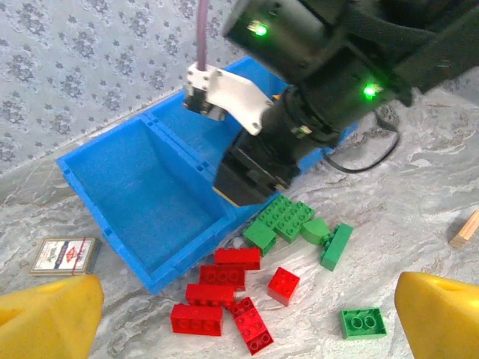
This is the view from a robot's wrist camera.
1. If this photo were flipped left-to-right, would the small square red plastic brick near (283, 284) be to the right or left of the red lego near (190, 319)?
left
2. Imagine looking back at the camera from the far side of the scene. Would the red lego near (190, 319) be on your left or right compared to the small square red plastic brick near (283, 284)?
right
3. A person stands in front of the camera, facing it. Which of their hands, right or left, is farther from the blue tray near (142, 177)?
left
